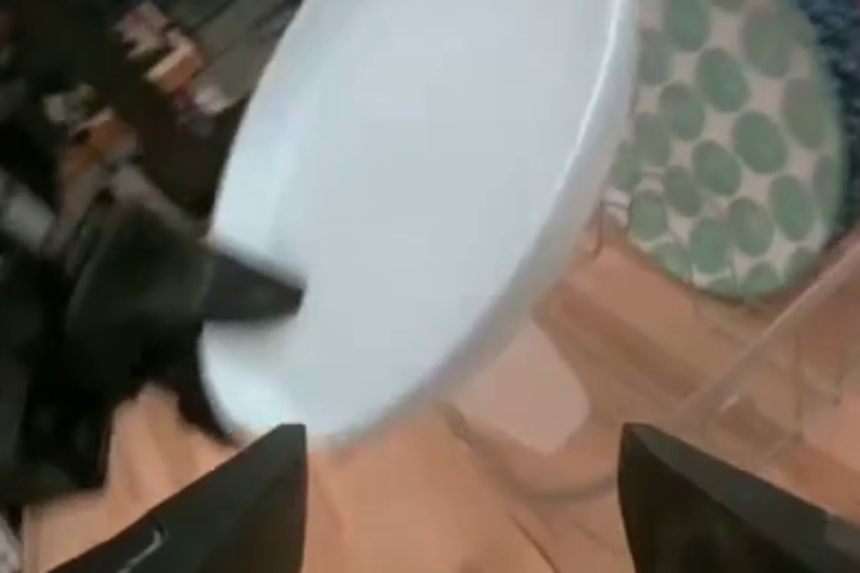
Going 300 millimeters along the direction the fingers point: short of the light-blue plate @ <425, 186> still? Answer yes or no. no
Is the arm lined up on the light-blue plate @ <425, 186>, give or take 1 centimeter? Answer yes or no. no
